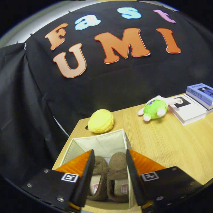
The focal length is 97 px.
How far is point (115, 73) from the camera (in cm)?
69.3
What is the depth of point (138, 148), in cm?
37.1
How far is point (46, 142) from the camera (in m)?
0.797
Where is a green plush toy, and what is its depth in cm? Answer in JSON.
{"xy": [155, 108], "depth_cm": 44.6}
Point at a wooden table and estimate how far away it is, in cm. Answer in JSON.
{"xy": [184, 147], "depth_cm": 27.3}
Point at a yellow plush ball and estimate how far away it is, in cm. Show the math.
Position in the image: (101, 121)
Edge pixels: (88, 121), (114, 121)
Span in the image = 114 - 88 = 26 px
Physical span ≈ 14.6 cm
Depth = focal length · physical span / span in the image = 97 · 14.6 / 26 = 54.5 cm
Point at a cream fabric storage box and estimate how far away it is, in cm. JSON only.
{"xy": [107, 141], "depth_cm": 30.6}
